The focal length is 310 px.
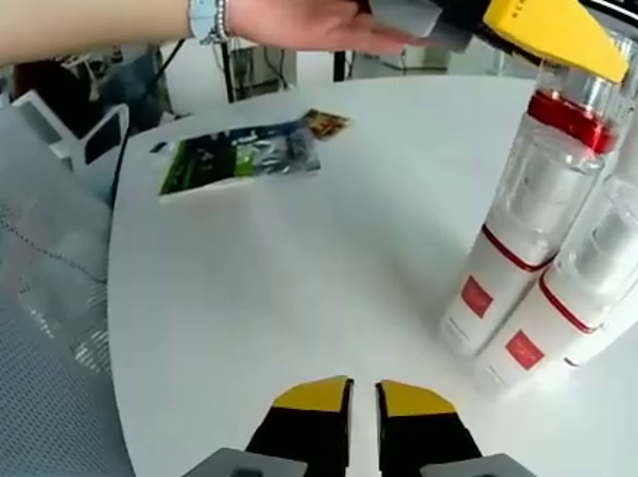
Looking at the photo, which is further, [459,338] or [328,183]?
[328,183]

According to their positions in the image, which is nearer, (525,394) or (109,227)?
(525,394)

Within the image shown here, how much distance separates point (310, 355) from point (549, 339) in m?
0.114

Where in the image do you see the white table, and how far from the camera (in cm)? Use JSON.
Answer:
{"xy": [286, 281], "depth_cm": 19.0}

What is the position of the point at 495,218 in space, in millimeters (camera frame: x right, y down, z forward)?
(61, -7, 94)

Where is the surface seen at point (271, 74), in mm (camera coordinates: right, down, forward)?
(-461, -1440, 2440)

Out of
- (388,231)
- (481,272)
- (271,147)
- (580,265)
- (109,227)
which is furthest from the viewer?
(271,147)

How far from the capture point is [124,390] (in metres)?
0.137

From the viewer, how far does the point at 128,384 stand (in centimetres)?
13.9

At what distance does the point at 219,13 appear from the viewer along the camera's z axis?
0.136 meters

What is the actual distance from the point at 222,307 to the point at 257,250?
49 mm

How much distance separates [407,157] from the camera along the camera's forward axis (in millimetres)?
292

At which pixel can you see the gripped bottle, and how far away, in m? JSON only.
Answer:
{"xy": [574, 121], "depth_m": 0.070}

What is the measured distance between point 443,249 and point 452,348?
0.080m

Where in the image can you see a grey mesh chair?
[2, 357]

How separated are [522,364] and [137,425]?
0.619ft

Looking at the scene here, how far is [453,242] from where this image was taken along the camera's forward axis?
0.678 feet

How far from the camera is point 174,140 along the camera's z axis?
1.143 feet

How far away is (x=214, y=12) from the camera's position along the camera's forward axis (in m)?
0.136

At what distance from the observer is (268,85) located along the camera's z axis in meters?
2.486

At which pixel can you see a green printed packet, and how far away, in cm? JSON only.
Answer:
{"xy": [238, 153], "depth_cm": 30.2}
